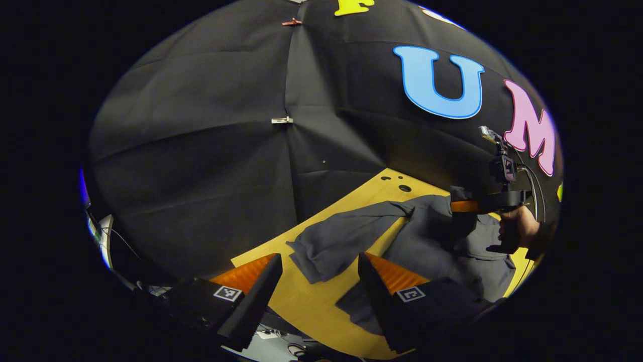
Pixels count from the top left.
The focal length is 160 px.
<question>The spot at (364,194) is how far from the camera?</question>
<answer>53.6 centimetres.</answer>
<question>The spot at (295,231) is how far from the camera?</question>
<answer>36.7 centimetres.</answer>
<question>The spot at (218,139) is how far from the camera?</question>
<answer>49.2 centimetres.</answer>
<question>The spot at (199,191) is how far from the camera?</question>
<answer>51.2 centimetres.</answer>
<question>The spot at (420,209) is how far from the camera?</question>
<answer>42.1 centimetres.</answer>
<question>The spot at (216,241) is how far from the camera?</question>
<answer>61.9 centimetres.</answer>
